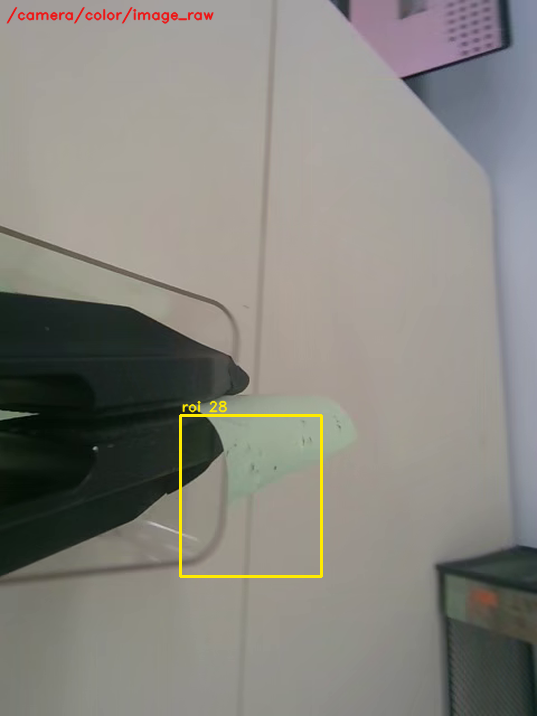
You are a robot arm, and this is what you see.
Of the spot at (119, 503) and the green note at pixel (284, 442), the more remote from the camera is the green note at pixel (284, 442).
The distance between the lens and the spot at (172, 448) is 6.7 centimetres.
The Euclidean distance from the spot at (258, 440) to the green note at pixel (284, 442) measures 0.8 centimetres.
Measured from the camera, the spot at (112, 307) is 6.3 centimetres away.
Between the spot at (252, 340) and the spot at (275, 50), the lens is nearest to the spot at (252, 340).
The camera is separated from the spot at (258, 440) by 8.2 centimetres.
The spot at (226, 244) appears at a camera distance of 25.4 centimetres.
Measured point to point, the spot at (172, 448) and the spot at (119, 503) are 1.1 centimetres apart.
